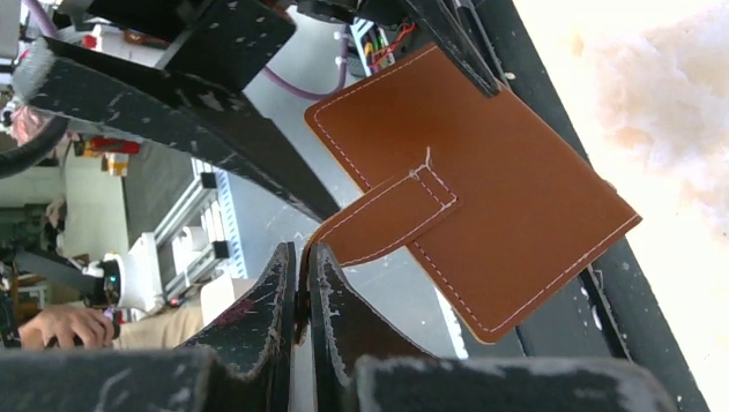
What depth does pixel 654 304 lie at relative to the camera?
332mm

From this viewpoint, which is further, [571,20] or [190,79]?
[571,20]

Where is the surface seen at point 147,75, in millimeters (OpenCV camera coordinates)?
(-72, -43, 157)

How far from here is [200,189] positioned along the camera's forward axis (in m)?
0.803

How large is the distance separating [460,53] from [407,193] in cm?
4.9

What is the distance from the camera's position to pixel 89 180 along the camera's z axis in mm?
4300

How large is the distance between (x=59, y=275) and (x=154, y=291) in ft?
0.676

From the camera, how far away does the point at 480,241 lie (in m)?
0.168

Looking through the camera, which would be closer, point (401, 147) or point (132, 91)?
point (132, 91)

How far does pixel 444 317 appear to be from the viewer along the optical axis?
0.449 m

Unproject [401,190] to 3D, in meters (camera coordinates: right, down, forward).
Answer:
(0.012, -0.005, 0.169)

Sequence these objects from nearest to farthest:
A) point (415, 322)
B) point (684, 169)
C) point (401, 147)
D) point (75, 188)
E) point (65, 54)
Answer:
point (65, 54), point (401, 147), point (684, 169), point (415, 322), point (75, 188)

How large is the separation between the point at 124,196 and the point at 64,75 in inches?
170.67

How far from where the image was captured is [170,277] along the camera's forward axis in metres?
0.918

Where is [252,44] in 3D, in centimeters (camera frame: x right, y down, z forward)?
(-4.5, -6.5, 19.4)

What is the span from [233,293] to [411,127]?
1.651ft

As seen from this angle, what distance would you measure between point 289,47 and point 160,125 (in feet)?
1.685

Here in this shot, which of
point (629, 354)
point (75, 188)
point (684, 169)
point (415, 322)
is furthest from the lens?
point (75, 188)

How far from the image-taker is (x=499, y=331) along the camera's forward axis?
0.534ft

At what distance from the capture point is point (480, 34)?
0.427 m

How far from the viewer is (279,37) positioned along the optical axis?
20.1 cm

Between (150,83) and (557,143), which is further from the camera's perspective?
(557,143)

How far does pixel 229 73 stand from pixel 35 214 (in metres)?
5.649
